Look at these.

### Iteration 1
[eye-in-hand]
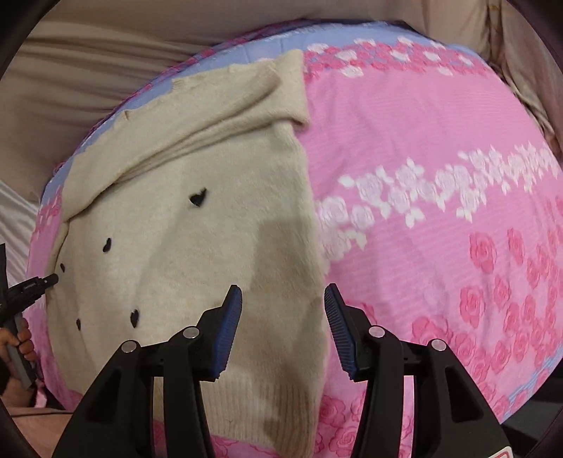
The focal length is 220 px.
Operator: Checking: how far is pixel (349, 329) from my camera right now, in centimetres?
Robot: 8.0cm
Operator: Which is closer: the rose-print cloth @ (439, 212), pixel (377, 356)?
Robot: pixel (377, 356)
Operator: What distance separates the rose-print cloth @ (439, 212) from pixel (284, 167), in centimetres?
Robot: 13.9cm
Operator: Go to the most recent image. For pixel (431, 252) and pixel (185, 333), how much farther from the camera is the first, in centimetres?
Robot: 6.7cm

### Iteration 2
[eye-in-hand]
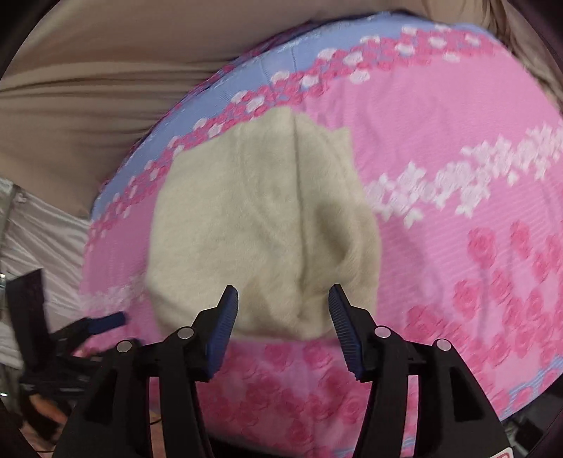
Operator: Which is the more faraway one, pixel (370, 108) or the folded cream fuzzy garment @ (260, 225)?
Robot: pixel (370, 108)
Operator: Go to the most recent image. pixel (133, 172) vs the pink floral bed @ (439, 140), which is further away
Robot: pixel (133, 172)
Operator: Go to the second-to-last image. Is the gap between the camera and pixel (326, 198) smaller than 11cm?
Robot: nope
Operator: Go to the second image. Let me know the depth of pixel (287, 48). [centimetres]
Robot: 33.4cm
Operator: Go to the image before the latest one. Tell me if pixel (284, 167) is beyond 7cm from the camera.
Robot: yep
